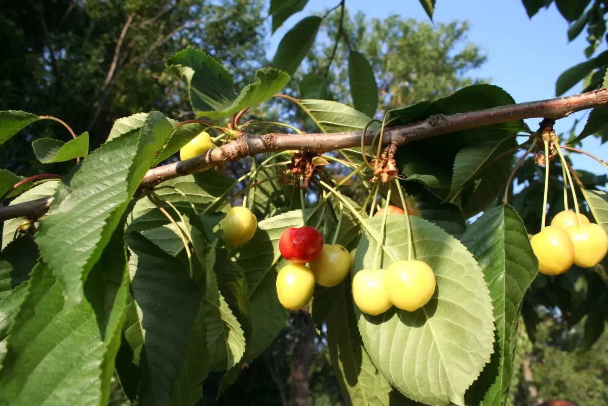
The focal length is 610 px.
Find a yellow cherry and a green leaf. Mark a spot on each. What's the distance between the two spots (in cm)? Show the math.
Yellow cherry: pixel (410, 284), depth ≈ 22.8 cm
Green leaf: pixel (97, 203), depth ≈ 20.7 cm
Difference across the image ≈ 11.5 cm
Depth difference = 22.8 − 20.7 = 2.1 cm
Distance = √(difference across the image² + depth difference²) = √(11.5² + 2.1²) = 11.7 cm
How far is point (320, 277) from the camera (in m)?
0.266
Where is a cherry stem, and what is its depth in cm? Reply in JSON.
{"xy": [546, 183], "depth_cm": 25.7}
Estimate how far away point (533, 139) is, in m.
0.284
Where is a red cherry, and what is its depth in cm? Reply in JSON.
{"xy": [300, 244], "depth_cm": 25.8}
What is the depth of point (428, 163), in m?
0.304
